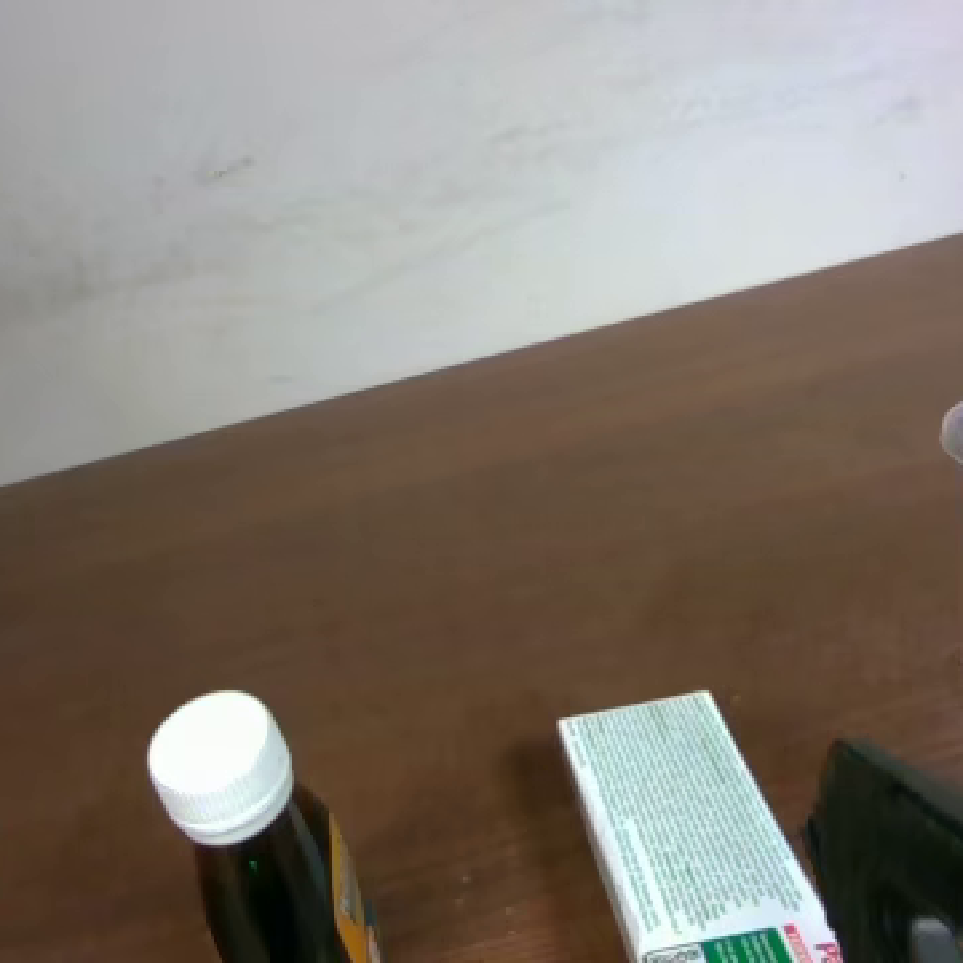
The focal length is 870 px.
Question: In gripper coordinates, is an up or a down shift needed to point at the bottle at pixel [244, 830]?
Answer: down

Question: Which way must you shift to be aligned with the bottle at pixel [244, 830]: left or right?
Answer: left

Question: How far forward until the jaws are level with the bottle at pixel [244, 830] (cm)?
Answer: 5.5

